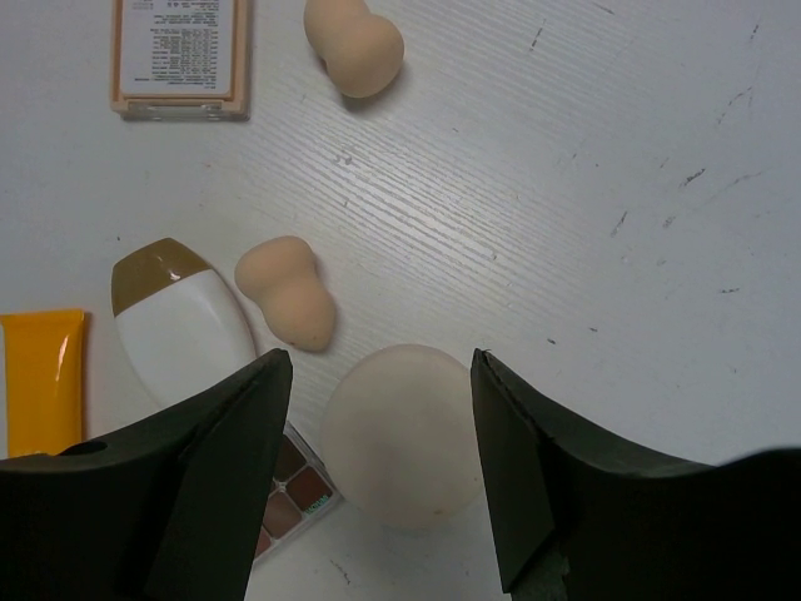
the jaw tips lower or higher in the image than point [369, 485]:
higher
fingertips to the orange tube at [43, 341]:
206 millimeters
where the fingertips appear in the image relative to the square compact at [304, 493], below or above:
above
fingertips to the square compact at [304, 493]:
135 millimeters
